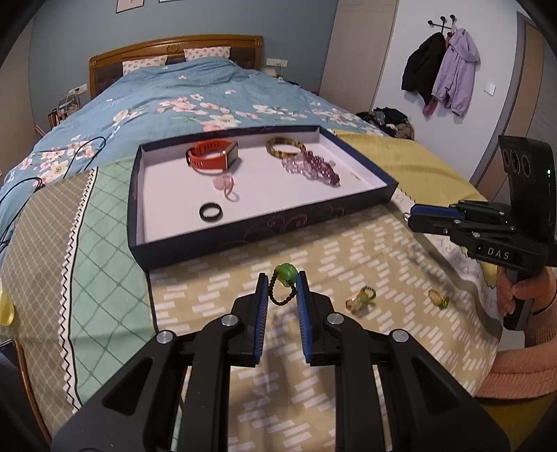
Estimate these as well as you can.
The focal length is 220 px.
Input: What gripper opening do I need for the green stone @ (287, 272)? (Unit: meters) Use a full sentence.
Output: To fit around the green stone @ (287, 272), the fingers should spread 0.013 meters.
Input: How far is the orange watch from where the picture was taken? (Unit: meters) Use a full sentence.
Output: Measured from the camera, the orange watch is 0.284 meters away.
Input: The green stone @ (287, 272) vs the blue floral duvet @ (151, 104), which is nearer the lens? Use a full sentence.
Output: In this photo, of the green stone @ (287, 272) and the blue floral duvet, the one closer to the camera is the green stone.
